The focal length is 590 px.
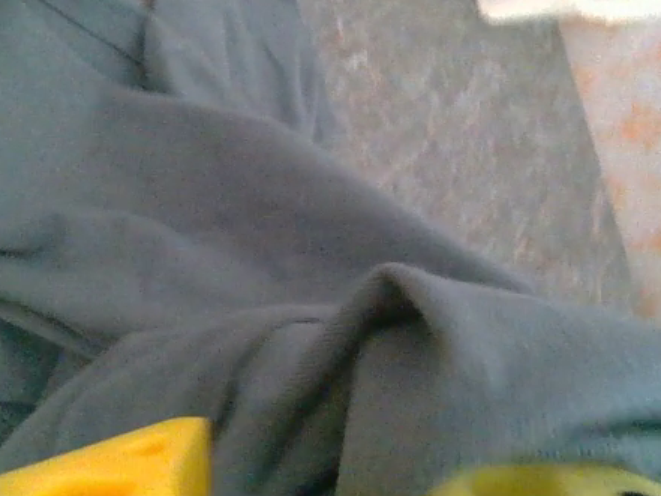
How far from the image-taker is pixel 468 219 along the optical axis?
51.6cm

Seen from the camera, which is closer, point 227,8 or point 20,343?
point 20,343

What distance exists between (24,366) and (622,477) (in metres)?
0.260

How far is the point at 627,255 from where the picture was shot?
0.710 metres

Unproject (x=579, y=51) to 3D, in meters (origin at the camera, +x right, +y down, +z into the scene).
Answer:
(0.297, -0.235, 0.710)

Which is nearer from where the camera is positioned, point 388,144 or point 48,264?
point 48,264

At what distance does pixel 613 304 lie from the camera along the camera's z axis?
67.2 centimetres

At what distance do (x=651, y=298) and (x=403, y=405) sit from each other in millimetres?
775

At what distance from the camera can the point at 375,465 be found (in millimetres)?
77

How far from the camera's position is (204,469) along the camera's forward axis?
8.1 centimetres

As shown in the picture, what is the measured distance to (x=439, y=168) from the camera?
19.66 inches

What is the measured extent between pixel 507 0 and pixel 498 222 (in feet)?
0.674

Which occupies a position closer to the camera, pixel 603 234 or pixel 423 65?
pixel 423 65

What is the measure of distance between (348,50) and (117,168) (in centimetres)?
22.8

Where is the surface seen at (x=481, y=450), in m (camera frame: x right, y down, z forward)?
(0.017, 0.023, 0.069)

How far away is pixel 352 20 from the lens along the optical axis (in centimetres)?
45.3

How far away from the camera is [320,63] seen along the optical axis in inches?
16.72
